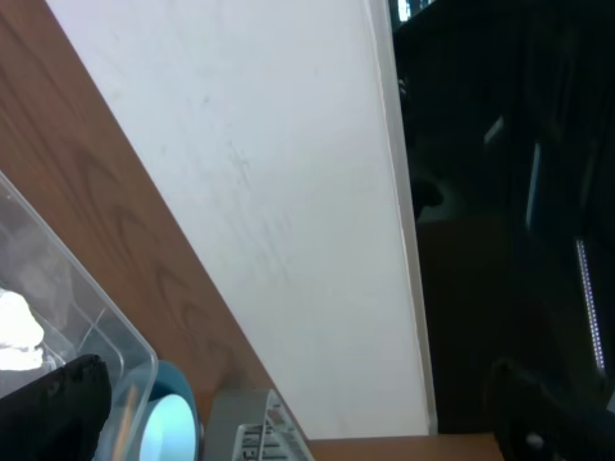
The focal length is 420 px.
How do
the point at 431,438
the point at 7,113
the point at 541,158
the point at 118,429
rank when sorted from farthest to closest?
the point at 431,438
the point at 541,158
the point at 7,113
the point at 118,429

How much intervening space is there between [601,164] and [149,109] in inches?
26.83

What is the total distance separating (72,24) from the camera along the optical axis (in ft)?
1.586

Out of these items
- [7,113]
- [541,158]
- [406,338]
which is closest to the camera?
[7,113]

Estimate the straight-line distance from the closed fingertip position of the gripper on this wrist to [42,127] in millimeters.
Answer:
465

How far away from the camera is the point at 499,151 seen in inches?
25.10

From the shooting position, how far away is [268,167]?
61.1 cm

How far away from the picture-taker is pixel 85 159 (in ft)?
1.615

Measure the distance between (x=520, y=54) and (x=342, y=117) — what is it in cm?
24.3

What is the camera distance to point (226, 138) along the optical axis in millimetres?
581

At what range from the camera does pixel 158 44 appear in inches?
19.58

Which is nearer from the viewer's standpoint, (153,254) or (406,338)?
(153,254)

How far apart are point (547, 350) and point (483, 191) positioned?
540 millimetres

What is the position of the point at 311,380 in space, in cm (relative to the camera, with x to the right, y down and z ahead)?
(1.0, 36.9, 101.8)

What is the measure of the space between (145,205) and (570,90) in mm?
620

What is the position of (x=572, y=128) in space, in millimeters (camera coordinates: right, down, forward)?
(387, -149, 615)

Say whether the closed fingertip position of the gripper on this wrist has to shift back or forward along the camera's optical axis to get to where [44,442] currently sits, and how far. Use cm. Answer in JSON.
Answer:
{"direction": "back", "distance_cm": 2.1}

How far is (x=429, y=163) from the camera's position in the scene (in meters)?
0.649

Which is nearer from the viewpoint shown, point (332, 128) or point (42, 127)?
point (42, 127)

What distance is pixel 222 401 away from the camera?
2.319ft

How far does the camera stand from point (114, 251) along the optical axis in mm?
523

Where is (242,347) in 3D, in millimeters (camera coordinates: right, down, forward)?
(-137, 246, 871)

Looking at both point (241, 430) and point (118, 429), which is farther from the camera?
point (241, 430)

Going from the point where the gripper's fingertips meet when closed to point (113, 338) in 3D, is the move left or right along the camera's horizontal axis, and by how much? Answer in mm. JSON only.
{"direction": "left", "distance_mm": 174}

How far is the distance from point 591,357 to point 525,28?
2.787ft

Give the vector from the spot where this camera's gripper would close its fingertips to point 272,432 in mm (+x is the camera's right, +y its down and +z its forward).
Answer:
(-66, 363, 718)

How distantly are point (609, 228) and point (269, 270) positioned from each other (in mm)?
606
